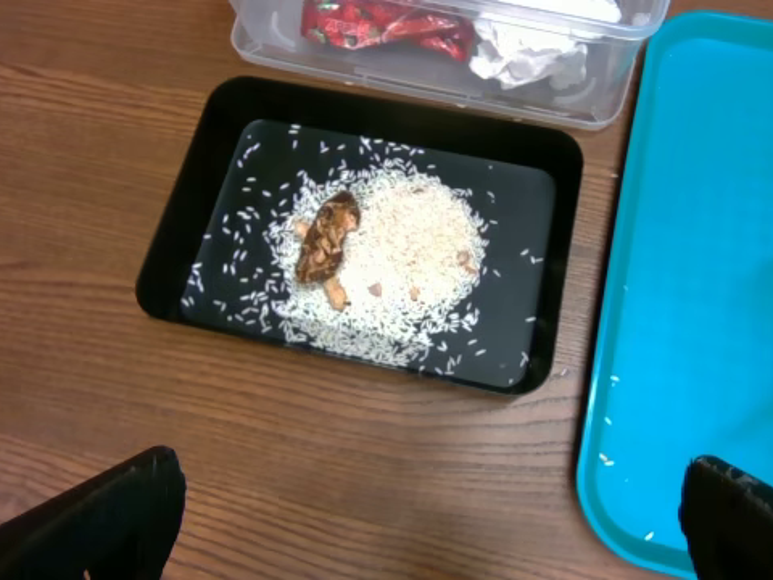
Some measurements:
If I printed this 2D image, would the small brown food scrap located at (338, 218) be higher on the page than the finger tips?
Yes.
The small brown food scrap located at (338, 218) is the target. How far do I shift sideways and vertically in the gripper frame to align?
It's 67 mm left and 43 mm down in the gripper's frame.
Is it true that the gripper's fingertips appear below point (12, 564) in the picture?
No.
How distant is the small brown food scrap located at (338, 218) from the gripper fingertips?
It measures 293 mm.
